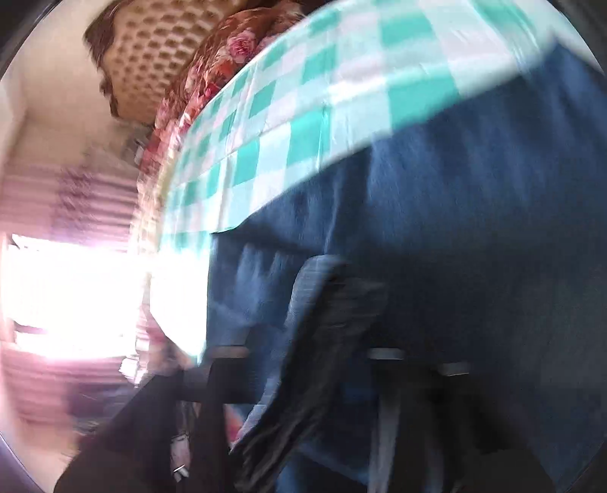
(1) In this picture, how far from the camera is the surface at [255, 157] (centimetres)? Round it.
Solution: 28 cm
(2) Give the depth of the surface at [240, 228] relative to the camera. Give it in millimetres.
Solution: 249 mm
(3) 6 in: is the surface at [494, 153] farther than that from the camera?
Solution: no
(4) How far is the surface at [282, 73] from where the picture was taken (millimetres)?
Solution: 269 mm
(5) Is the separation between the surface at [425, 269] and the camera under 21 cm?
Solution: yes
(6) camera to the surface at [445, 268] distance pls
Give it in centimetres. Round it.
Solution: 11 cm
